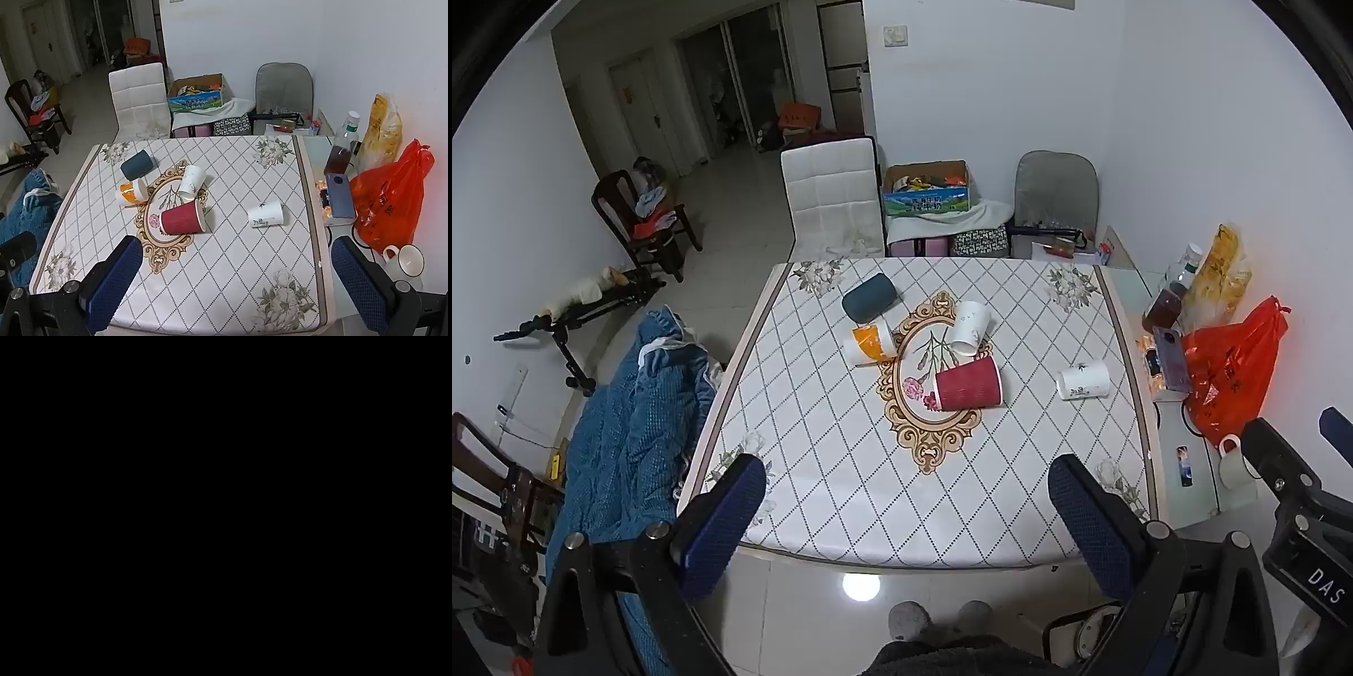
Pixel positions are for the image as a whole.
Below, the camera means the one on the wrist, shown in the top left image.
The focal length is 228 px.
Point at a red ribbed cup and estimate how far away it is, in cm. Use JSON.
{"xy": [183, 217], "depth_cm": 55.1}
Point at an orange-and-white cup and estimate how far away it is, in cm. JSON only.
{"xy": [132, 192], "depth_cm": 61.6}
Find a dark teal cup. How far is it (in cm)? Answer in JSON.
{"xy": [138, 164], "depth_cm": 71.5}
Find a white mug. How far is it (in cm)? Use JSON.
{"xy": [406, 263], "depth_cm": 43.3}
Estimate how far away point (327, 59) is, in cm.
112.7
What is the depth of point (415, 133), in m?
0.519
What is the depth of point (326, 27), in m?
1.062
